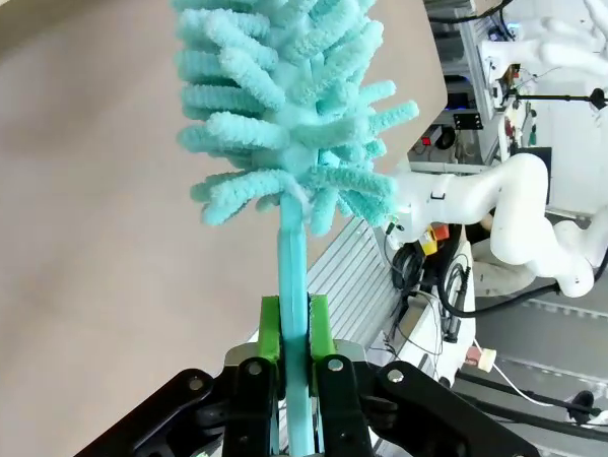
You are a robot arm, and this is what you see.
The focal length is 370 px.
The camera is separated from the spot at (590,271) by 74.1cm.
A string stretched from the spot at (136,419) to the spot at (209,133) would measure 8.5cm.
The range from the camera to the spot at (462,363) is 135.4cm.
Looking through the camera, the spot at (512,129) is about 175.0cm away.
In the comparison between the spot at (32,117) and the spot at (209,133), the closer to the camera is the spot at (209,133).
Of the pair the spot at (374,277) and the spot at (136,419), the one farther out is the spot at (374,277).
